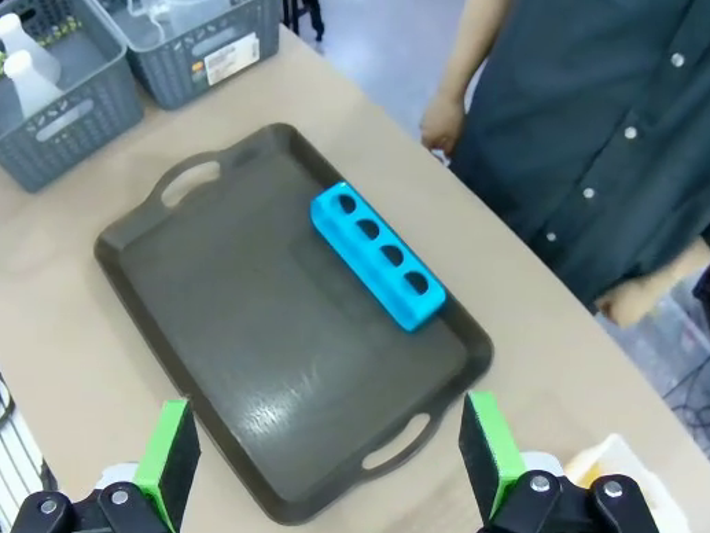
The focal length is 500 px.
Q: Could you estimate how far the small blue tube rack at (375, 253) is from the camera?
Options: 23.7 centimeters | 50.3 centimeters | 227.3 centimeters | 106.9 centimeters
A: 50.3 centimeters
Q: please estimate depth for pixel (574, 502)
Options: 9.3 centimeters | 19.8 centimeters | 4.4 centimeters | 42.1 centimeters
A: 9.3 centimeters
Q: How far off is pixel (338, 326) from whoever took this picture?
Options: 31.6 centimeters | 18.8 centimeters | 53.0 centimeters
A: 53.0 centimeters
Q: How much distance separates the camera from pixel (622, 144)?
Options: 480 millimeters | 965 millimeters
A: 480 millimeters
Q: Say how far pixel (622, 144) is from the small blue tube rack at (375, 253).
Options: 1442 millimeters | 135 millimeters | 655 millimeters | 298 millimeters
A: 298 millimeters
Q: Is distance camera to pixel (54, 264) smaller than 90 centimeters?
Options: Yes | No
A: Yes
